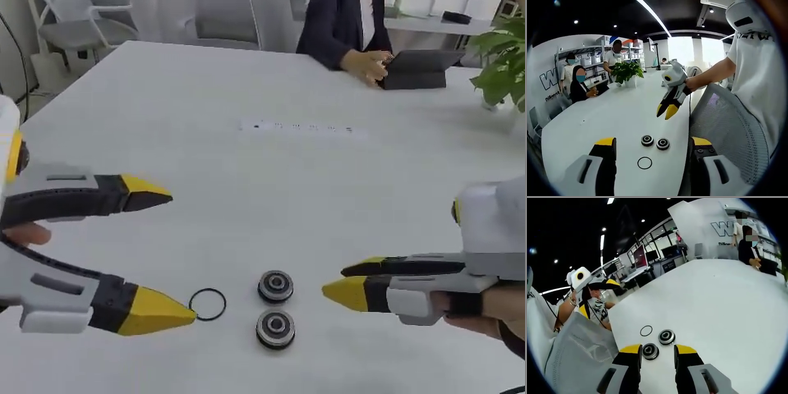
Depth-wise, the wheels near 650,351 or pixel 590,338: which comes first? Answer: the wheels near 650,351
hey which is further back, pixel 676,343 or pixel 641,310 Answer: pixel 641,310
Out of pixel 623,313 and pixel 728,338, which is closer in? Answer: pixel 728,338
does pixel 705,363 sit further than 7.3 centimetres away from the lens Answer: yes
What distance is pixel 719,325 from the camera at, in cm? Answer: 17.3 centimetres
